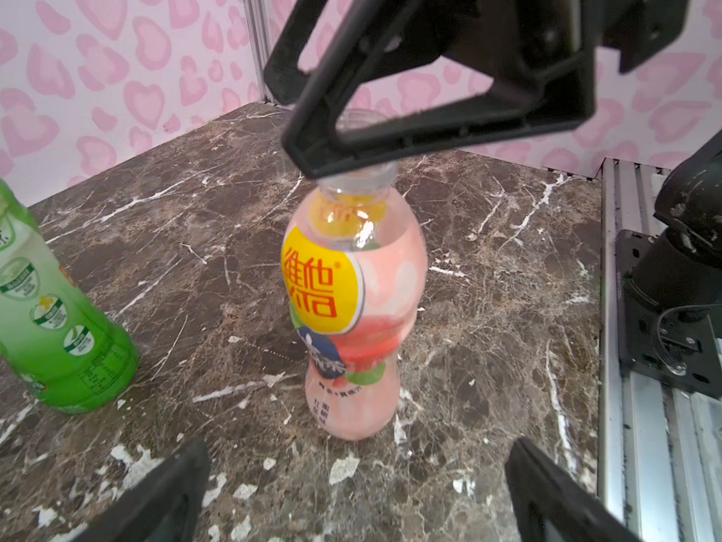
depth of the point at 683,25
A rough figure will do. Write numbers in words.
nine centimetres
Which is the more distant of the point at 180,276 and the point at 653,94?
the point at 653,94
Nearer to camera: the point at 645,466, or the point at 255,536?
the point at 255,536
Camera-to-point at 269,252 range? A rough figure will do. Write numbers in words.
thirty-eight centimetres
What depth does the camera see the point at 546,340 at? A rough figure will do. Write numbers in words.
thirty centimetres
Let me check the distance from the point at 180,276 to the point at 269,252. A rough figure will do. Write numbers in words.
ten centimetres
